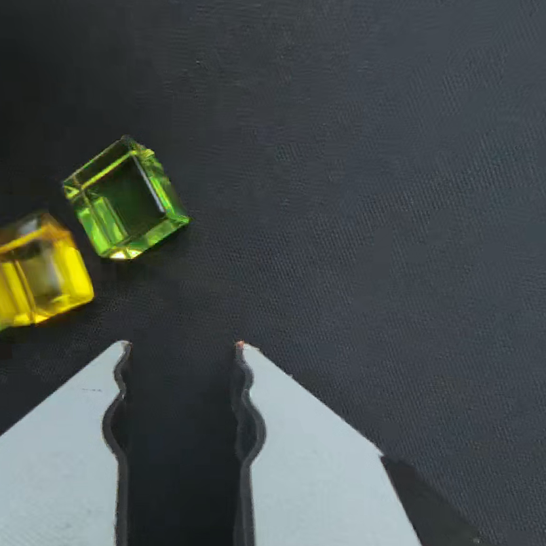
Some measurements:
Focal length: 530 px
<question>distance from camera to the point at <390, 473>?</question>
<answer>3.5 inches.</answer>
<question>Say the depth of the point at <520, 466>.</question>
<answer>6.3 inches.</answer>
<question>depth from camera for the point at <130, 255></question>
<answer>6.3 inches.</answer>
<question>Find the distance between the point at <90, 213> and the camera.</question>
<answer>6.2 inches.</answer>
